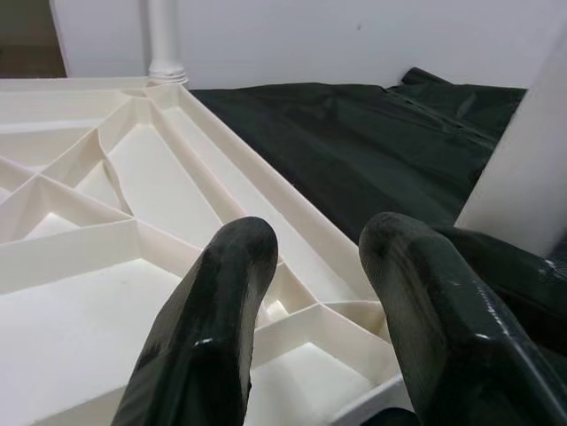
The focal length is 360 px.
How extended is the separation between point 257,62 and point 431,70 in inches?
16.54

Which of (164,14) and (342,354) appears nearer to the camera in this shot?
(342,354)

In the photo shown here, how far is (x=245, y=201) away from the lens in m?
0.268

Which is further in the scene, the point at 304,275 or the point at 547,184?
the point at 304,275

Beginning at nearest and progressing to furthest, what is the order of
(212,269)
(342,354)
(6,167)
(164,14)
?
(212,269) < (342,354) < (6,167) < (164,14)

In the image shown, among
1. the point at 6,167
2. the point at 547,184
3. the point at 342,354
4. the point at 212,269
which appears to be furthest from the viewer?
the point at 6,167

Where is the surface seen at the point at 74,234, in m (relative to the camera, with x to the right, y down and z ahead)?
(-0.114, 0.013, 0.192)

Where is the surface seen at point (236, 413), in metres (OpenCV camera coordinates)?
(-0.009, 0.036, 0.064)

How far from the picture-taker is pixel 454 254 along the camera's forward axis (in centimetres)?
7.0

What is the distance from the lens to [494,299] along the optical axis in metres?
0.062

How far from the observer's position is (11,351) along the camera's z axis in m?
0.152

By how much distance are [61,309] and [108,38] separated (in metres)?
0.400

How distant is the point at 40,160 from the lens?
273 mm

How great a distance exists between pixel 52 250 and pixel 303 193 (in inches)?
6.94

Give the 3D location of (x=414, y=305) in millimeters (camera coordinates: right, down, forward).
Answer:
(24, 18, 68)

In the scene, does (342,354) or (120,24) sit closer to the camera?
(342,354)

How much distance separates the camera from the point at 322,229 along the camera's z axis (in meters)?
0.238

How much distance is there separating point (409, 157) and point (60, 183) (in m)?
0.327

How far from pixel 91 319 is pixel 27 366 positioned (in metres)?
0.029

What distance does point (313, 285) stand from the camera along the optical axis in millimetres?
210

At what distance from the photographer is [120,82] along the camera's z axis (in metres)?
0.412

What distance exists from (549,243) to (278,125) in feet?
1.103

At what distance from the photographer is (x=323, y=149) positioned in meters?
0.383
